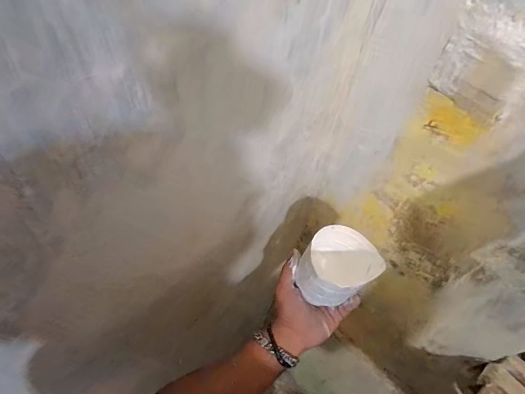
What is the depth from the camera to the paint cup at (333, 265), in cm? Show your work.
Edge pixels: (302, 297), (371, 243)
Real size across the line of sight ≈ 11.8 cm
Apparent size = √((371 − 302)² + (297 − 243)²) = 88 px
Focal length ≈ 350 px
Distance from the camera = focal length × real size ÷ apparent size = 350 × 11.8 ÷ 88 = 46.9 cm
